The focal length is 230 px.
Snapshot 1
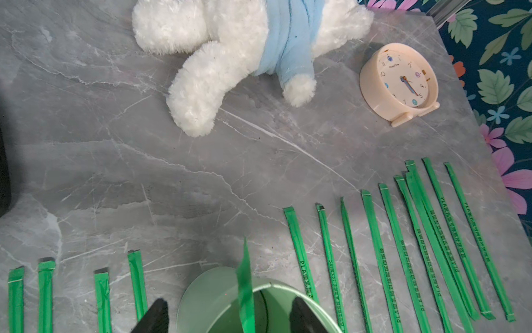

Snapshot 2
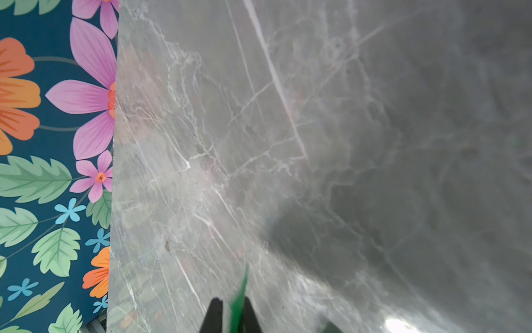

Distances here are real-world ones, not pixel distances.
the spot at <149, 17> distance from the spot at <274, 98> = 9.1 centimeters
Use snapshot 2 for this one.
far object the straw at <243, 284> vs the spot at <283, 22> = The straw at <243, 284>
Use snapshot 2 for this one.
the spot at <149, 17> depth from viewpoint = 12.4 centimeters
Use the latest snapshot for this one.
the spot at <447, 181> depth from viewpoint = 7.5 centimeters
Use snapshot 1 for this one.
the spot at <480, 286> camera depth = 39.5 centimeters
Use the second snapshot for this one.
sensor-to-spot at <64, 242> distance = 24.1 centimeters
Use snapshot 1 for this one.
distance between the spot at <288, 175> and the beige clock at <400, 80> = 26.4 centimeters
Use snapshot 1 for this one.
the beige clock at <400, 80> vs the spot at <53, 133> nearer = The spot at <53, 133>
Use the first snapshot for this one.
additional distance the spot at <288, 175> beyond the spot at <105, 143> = 7.7 centimeters
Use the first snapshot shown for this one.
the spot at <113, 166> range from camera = 25.0 centimeters
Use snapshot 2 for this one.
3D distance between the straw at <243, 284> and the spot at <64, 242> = 26.4 centimeters
